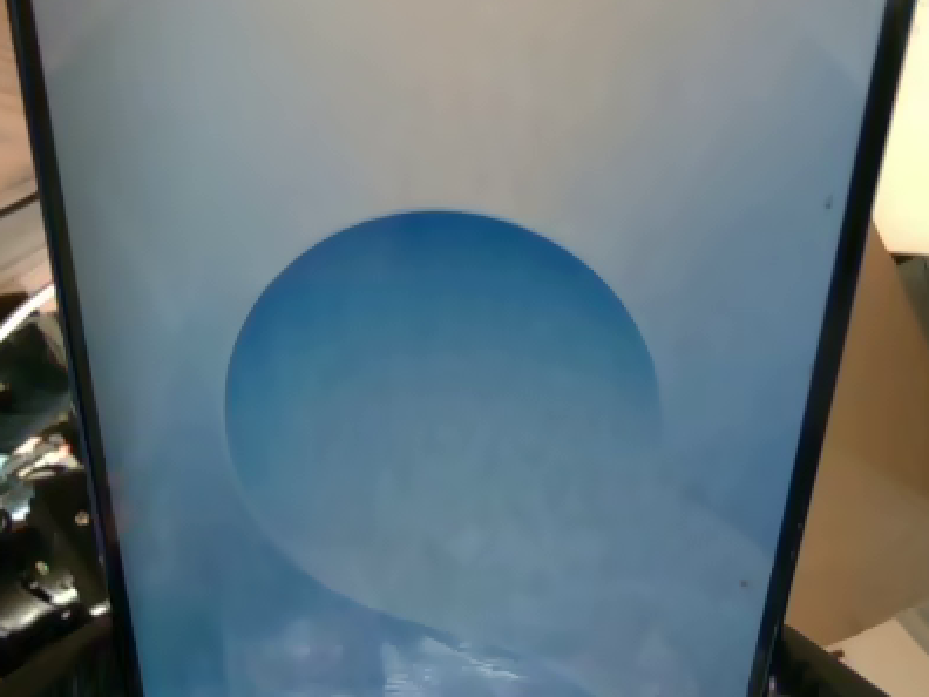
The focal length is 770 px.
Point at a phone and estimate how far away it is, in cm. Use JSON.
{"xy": [456, 205], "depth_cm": 7.0}
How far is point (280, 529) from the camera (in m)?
0.082
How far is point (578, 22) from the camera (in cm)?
6.4
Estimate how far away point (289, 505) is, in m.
0.081
